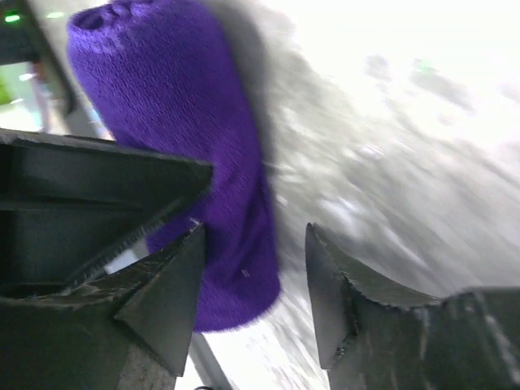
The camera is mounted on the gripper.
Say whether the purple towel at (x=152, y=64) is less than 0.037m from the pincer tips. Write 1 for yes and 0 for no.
0

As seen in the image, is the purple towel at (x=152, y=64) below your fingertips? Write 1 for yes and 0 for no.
0

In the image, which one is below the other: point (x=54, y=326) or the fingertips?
point (x=54, y=326)

